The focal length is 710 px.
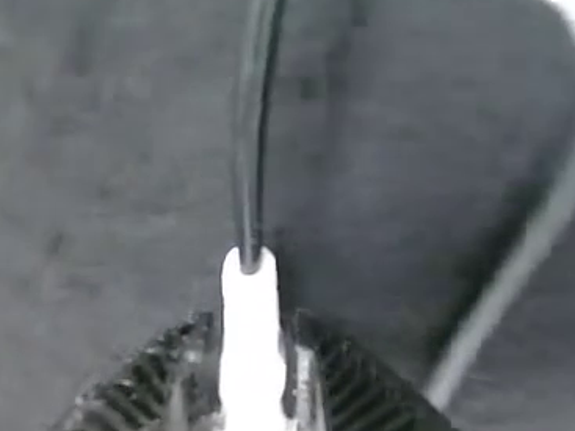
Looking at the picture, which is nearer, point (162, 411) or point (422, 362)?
point (162, 411)

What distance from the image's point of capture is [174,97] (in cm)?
10.1

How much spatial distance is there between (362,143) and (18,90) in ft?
0.163

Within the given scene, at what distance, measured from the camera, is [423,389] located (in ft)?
0.431

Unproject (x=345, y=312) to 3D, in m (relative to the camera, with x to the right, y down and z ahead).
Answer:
(0.010, 0.017, 0.121)

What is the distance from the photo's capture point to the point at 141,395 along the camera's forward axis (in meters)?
0.105

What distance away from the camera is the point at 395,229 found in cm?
11.0

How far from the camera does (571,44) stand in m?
0.090

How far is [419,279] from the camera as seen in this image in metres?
0.116

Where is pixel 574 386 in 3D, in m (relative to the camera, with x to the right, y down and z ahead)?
(0.051, 0.031, 0.126)

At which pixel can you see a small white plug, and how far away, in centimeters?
(253, 369), 11.6 centimeters

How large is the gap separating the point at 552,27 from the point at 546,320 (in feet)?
0.167

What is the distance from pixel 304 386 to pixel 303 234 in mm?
26

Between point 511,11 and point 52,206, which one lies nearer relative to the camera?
point 511,11

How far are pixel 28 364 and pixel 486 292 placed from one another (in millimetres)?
88

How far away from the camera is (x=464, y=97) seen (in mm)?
96

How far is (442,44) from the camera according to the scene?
92mm
